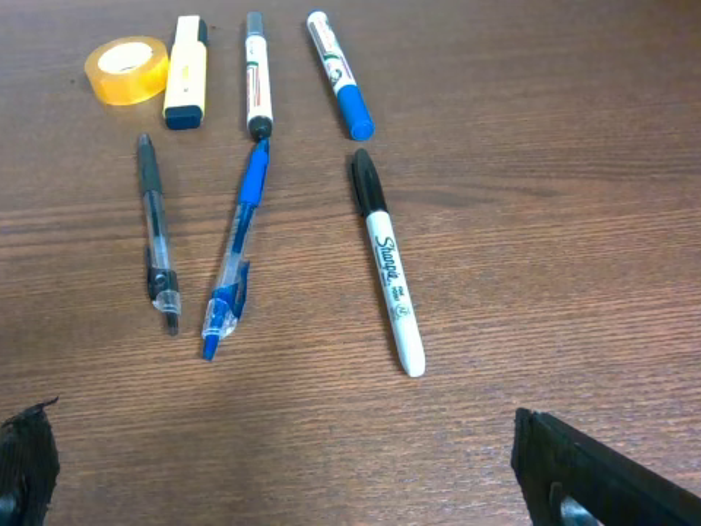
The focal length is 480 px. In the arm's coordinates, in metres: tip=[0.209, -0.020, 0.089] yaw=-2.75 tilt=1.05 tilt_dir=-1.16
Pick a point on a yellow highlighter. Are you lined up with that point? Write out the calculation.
Yellow highlighter: pixel (184, 97)
Where the gripper would land if lowered straight down: (299, 512)
Gap right in the image ~ -0.071 m
Gap up in the image ~ 0.236 m
Image right, in the arm's axes = (cos(yaw), sin(yaw)) = (cos(-2.75), sin(-2.75)) = (-0.924, -0.382)
Image up, in the arm's axes = (-sin(yaw), cos(yaw)) = (0.382, -0.924)
Move = gap right * image right + gap up * image up = -0.071 * (-0.924, -0.382) + 0.236 * (0.382, -0.924) = (0.156, -0.191) m
Goal = tip + move = (0.209, -0.020) + (0.156, -0.191) = (0.365, -0.211) m
Distance to move = sqrt(0.156**2 + (-0.191)**2) = 0.247 m
Lined up (within 0.02 m)? 0.247 >= 0.02, so no
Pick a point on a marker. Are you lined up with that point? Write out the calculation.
Marker: pixel (367, 183)
Where the gripper would land if lowered straight down: (299, 512)
Gap right in the image ~ 0.038 m
Gap up in the image ~ 0.158 m
Image right, in the arm's axes = (cos(yaw), sin(yaw)) = (cos(-2.75), sin(-2.75)) = (-0.924, -0.382)
Image up, in the arm's axes = (-sin(yaw), cos(yaw)) = (0.382, -0.924)
Move = gap right * image right + gap up * image up = 0.038 * (-0.924, -0.382) + 0.158 * (0.382, -0.924) = (0.025, -0.161) m
Goal = tip + move = (0.209, -0.020) + (0.025, -0.161) = (0.234, -0.181) m
Distance to move = sqrt(0.025**2 + (-0.161)**2) = 0.163 m
Lined up (within 0.02 m)? 0.163 >= 0.02, so no
